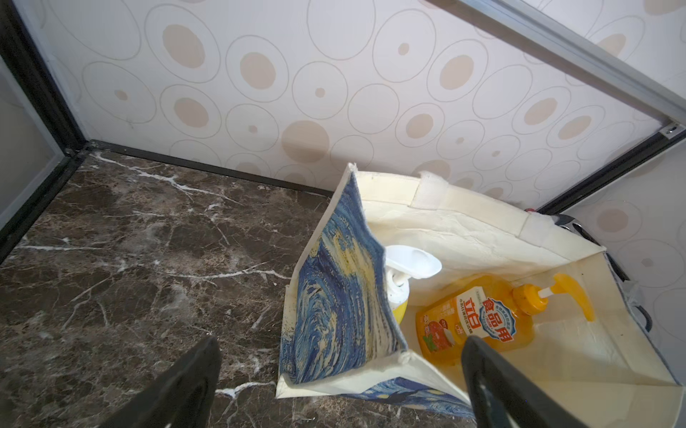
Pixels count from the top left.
Compare the white pump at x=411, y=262 and the shopping bag at x=596, y=364: which one is farther from the gripper's fingertips?
shopping bag
Depth from the camera, the white pump as reference: is the big yellow bottle farther or closer?
farther
With the shopping bag at x=596, y=364 as the reference, is the big yellow bottle to its left or right in the image?
left
Which way do we move the yellow cap at x=532, y=304 to line it up with the gripper, right or left in the photo?
left
